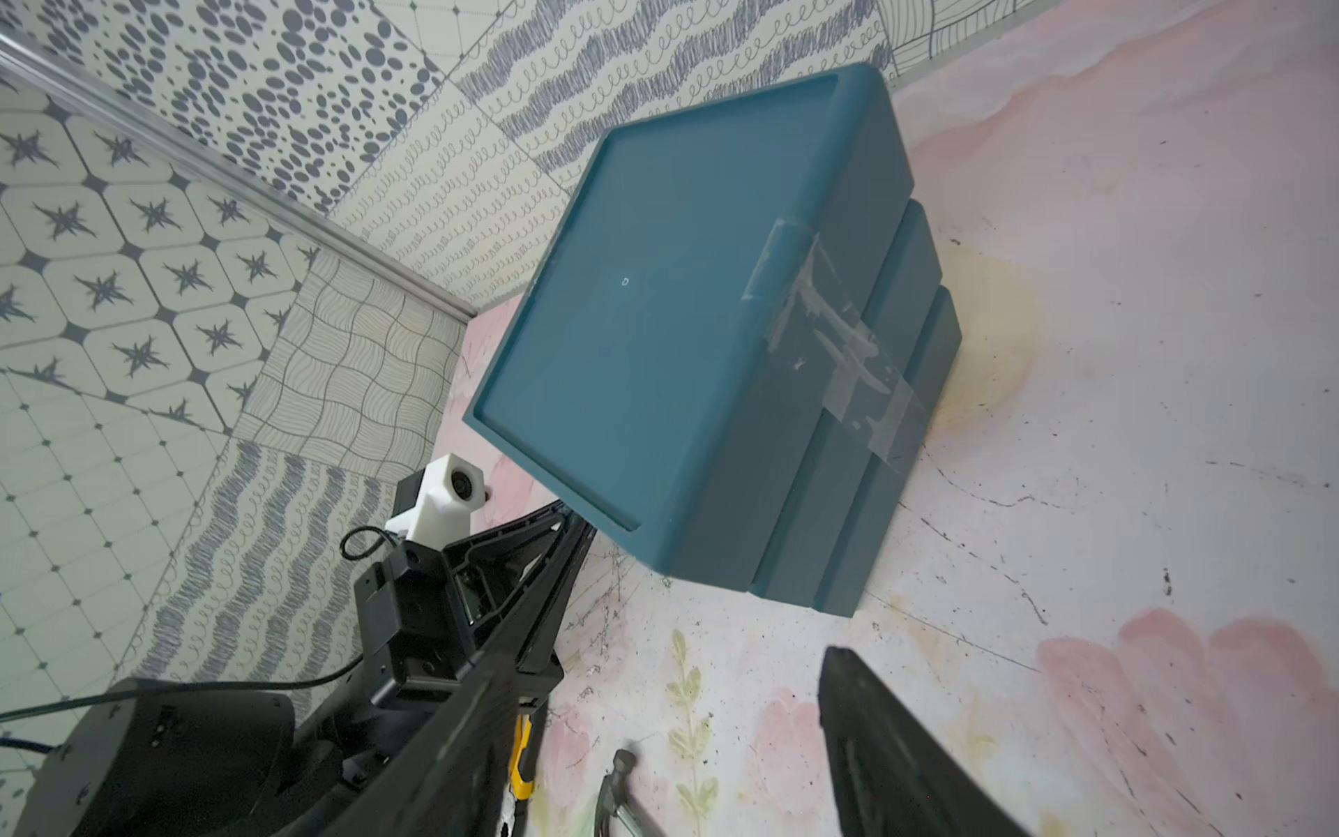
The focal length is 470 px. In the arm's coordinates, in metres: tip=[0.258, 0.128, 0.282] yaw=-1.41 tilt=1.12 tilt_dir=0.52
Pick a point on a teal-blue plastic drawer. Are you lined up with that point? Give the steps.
Teal-blue plastic drawer: pixel (639, 399)
Where the gripper would land if lowered vertically: (933, 704)
Offset right in the image: about -0.046 m
Offset up in the image: about 0.103 m
Image right, in the arm's axes = (cos(yaw), sin(yaw)) = (cos(-1.41), sin(-1.41)) = (0.160, -0.987)
Image up, in the arm's axes = (-sin(yaw), cos(yaw)) = (0.987, 0.160)
Move = offset right * image right + offset up * image up = -0.046 * (0.160, -0.987) + 0.103 * (0.987, 0.160) = (0.094, 0.062) m
Target = tip + move = (0.258, 0.128) + (0.094, 0.062) = (0.352, 0.190) m
Length of the move = sqrt(0.094^2 + 0.062^2) = 0.113 m
Lined up (within 0.02 m)? 0.113 >= 0.02, so no
